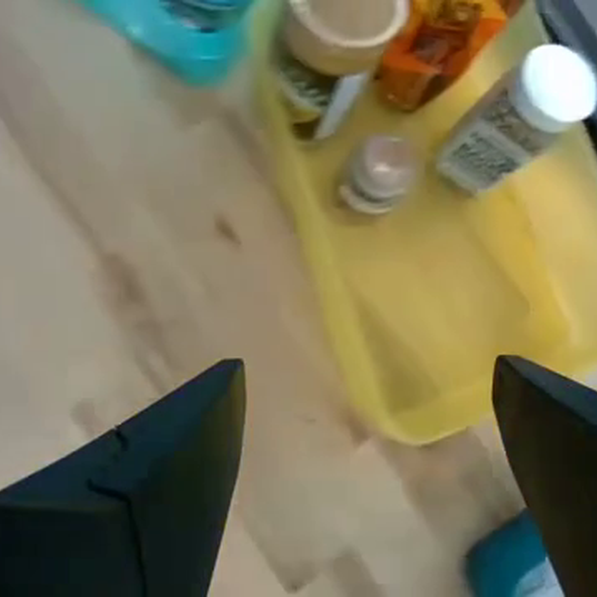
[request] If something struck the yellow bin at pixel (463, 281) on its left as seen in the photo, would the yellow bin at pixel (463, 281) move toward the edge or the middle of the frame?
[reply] the edge
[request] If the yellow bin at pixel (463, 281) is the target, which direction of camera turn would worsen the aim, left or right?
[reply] left
